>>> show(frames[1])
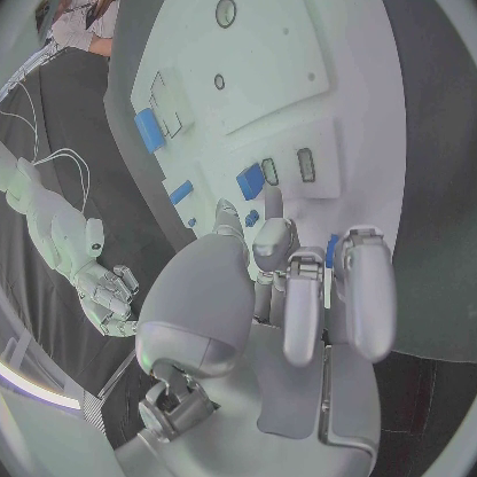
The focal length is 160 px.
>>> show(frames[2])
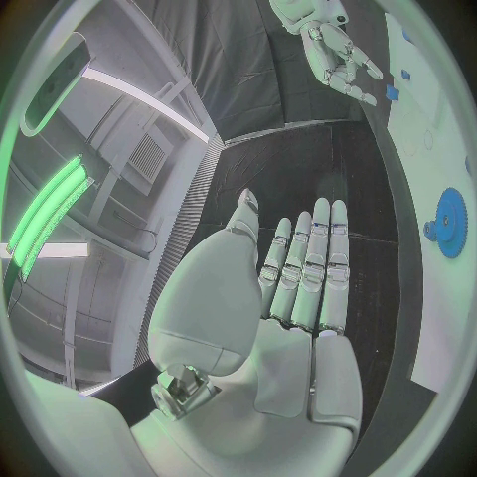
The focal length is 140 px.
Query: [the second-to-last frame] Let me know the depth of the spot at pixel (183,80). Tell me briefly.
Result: The depth of the spot at pixel (183,80) is 141 millimeters.
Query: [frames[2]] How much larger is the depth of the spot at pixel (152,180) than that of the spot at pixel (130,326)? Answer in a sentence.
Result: The depth gap between the spot at pixel (130,326) and the farther spot at pixel (152,180) is 520 millimeters.
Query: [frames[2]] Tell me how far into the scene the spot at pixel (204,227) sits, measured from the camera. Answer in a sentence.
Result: Looking through the camera, the spot at pixel (204,227) is about 1101 millimeters away.
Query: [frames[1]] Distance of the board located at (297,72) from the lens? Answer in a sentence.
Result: The range from the camera to the board located at (297,72) is 76 millimeters.
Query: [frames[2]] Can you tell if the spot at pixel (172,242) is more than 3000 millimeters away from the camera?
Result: Nope.
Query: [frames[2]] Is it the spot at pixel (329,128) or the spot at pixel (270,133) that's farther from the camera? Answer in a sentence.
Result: Between the spot at pixel (329,128) and the spot at pixel (270,133), the object deeper in the scene is the spot at pixel (270,133).
